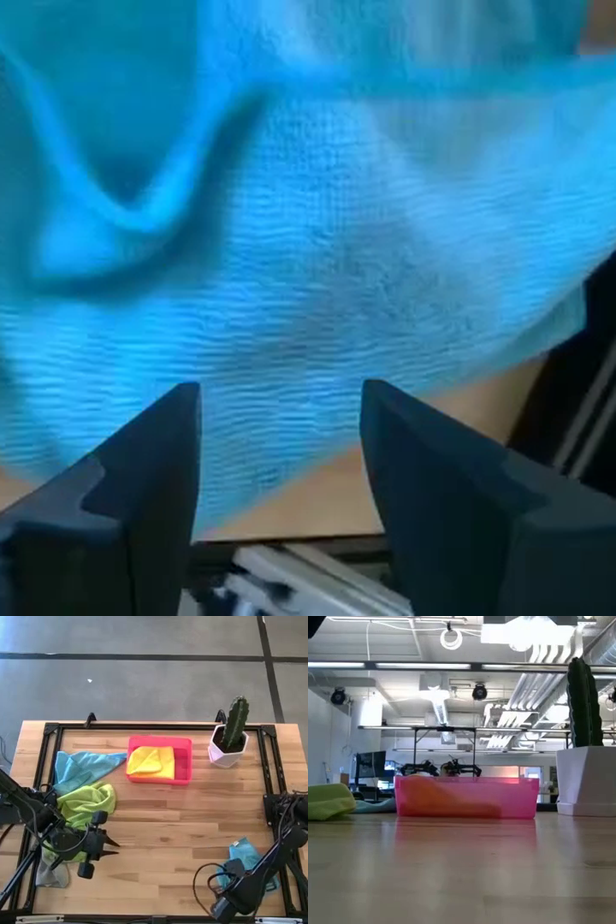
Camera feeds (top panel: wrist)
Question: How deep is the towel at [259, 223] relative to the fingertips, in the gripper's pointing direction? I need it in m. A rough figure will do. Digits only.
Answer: 0.04

